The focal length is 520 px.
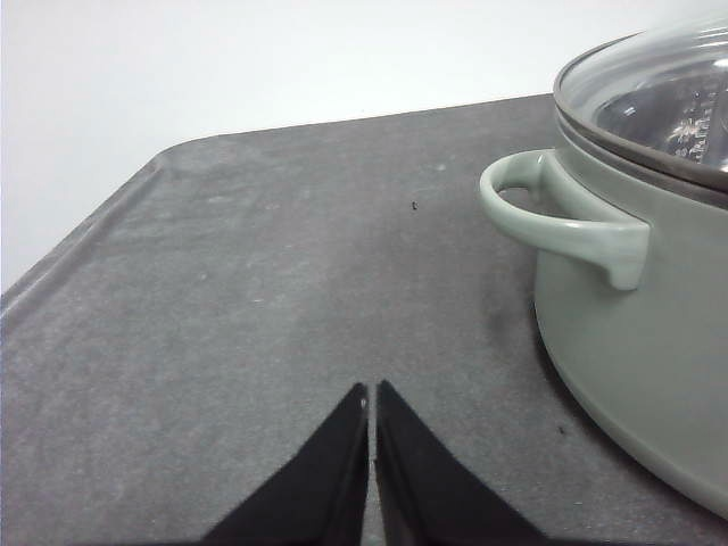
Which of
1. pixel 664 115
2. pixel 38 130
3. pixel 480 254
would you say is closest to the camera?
pixel 664 115

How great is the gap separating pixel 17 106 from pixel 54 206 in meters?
0.149

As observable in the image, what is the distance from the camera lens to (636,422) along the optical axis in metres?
0.198

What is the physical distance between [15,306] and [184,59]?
0.418 meters

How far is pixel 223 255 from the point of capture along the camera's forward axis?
0.454 meters

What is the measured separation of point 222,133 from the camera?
754 millimetres

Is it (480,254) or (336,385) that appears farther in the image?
(480,254)

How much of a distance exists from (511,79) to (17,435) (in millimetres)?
656

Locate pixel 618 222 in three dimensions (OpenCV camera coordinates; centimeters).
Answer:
(7.7, -1.6, 16.7)

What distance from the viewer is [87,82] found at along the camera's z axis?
0.718m

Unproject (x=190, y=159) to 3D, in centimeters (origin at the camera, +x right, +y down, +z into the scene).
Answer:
(-25.7, -15.3, 70.7)

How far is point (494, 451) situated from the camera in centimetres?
25.0

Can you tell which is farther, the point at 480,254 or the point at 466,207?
the point at 466,207

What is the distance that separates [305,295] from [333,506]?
1.021ft

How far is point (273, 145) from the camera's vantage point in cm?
70.4

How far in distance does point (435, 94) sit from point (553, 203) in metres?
0.544

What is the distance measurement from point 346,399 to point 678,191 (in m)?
0.112

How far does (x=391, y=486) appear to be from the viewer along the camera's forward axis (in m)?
0.093

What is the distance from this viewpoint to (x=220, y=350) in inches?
13.49

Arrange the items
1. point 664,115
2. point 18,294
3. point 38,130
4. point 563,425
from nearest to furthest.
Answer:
point 563,425
point 664,115
point 18,294
point 38,130

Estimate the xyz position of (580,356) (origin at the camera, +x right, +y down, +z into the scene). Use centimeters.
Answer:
(8.6, 3.6, 22.0)

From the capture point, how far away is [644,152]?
158 millimetres

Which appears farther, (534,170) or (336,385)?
(336,385)
